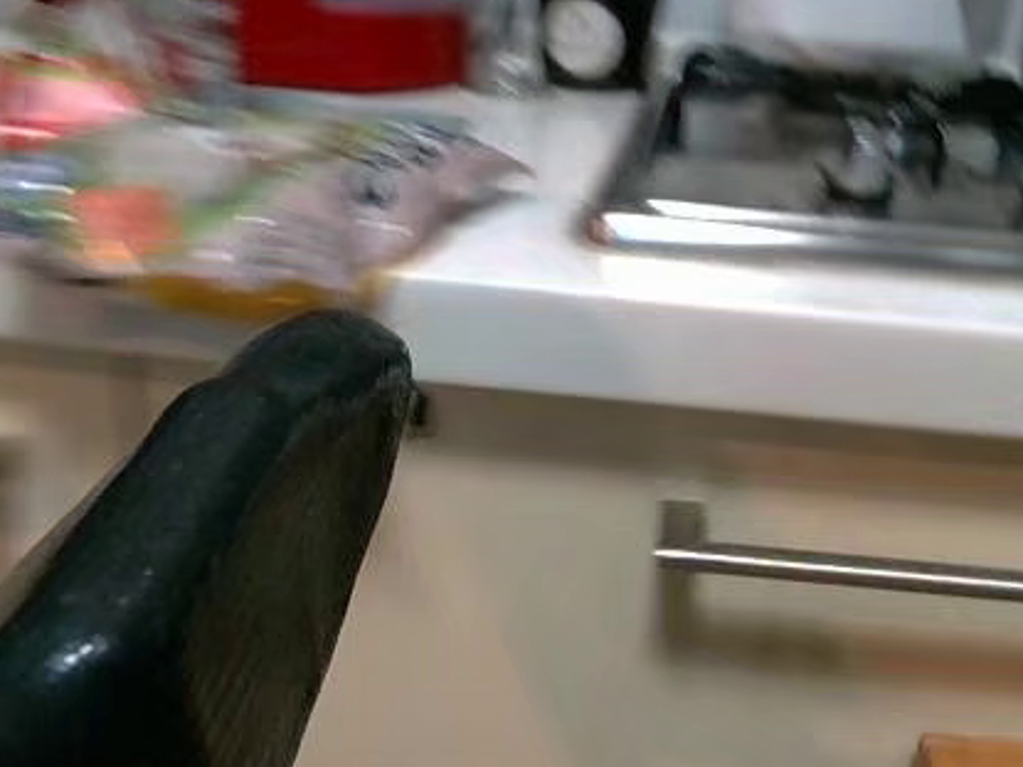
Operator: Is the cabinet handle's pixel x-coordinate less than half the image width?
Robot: no
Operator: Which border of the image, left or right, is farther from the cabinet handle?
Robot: left
